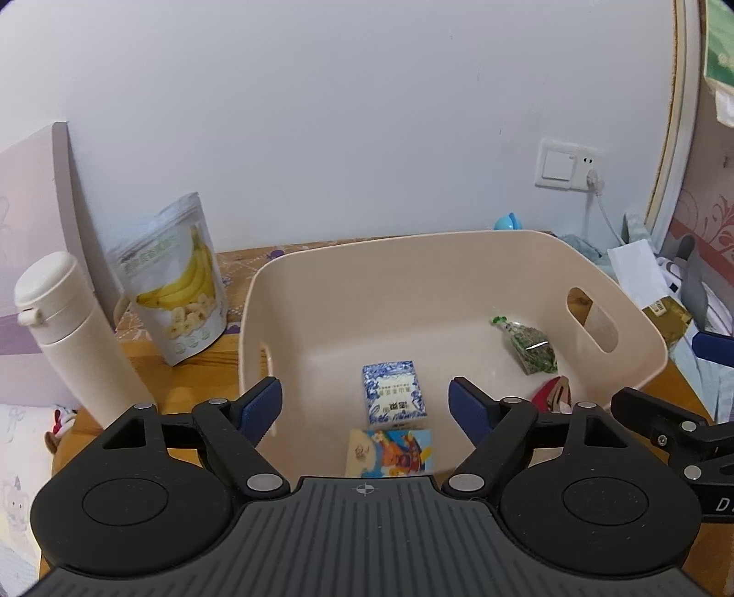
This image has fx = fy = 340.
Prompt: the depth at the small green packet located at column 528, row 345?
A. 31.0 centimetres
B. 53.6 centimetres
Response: A. 31.0 centimetres

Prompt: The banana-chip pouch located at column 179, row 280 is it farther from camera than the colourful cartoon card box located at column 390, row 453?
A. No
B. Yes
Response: B. Yes

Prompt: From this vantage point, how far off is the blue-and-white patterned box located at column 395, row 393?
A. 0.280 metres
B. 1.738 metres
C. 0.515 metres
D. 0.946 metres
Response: A. 0.280 metres

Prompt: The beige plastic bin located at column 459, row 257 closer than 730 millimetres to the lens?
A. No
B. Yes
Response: B. Yes

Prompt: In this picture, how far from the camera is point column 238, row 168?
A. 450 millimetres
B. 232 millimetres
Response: A. 450 millimetres

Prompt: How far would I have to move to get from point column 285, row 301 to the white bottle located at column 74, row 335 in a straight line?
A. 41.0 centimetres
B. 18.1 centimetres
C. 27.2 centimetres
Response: B. 18.1 centimetres

